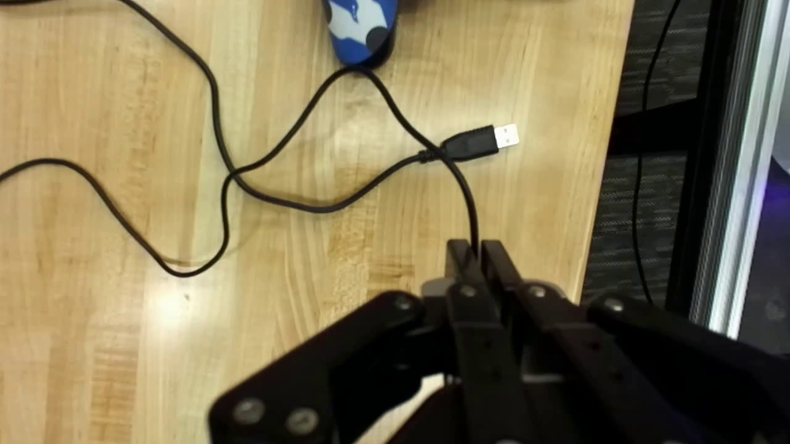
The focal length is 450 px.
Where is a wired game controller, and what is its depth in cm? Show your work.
Location: (360, 19)
Edges: (330, 33), (394, 33)
Span in pixels = 394 - 330 = 64 px
Actual span ≈ 3.3 cm
Distance = focal length * actual span / span in pixels = 450 * 3.3 / 64 = 23.2 cm
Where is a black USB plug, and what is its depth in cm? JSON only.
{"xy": [476, 143], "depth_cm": 26.2}
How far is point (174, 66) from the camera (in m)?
0.261
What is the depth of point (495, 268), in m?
0.144
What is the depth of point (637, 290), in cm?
128.0
